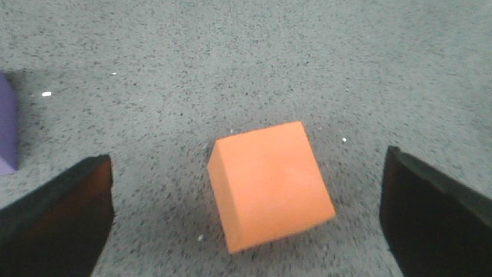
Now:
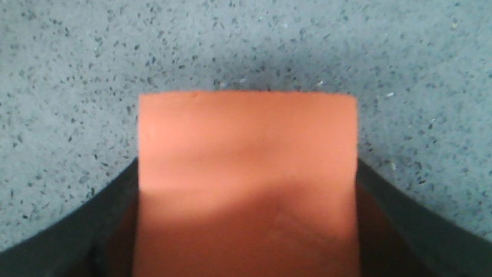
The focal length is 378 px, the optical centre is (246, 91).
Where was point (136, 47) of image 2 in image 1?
[181, 114]
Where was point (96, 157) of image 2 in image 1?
[169, 176]
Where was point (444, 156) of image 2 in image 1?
[352, 158]
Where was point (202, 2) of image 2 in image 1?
[214, 86]
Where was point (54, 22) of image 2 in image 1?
[132, 103]
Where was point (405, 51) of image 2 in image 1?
[325, 105]
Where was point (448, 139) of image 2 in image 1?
[353, 149]
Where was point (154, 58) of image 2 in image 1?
[191, 119]
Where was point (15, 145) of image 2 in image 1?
[121, 174]
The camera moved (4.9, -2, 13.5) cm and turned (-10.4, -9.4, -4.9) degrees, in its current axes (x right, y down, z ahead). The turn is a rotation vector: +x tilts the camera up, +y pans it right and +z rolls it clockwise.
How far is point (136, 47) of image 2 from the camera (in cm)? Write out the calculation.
Match in image 1: (181, 114)
Lens distortion: small
Without the rotation = (181, 114) rotated by (10.4, 9.4, 4.9) degrees = (245, 42)
Disparity in x = 245 - 136 = 109 px
Pixels from centre = 245 - 246 = -1 px
Depth = (focal length × move right - pixels from centre × move ahead) / disparity = (378 × 4.9 - (-1) × 13.5) / 109 = (1852.2 - (-13.5)) / 109 = 1865.7 / 109 = 17.1 cm
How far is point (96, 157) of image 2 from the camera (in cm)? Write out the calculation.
Match in image 1: (169, 176)
Lens distortion: small
Without the rotation = (169, 176) rotated by (10.4, 9.4, 4.9) degrees = (229, 101)
Disparity in x = 229 - 96 = 133 px
Pixels from centre = 229 - 246 = -17 px
Depth = (focal length × move right - pixels from centre × move ahead) / disparity = (378 × 4.9 - (-17) × 13.5) / 133 = (1852.2 - (-229.5)) / 133 = 2081.7 / 133 = 15.7 cm
